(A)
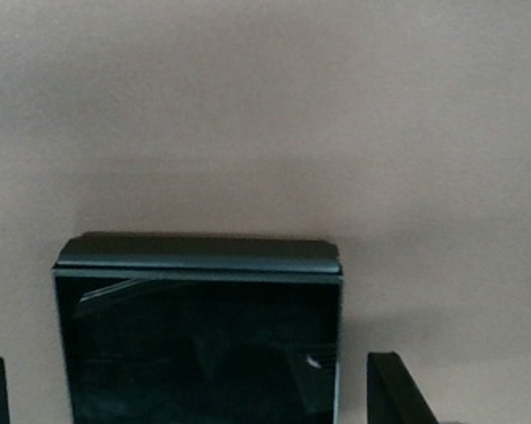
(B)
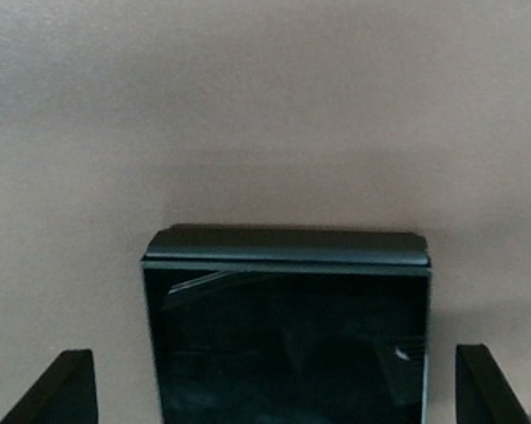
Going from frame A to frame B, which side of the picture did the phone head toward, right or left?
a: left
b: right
b: right
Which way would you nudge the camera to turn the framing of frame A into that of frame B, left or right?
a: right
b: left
b: left
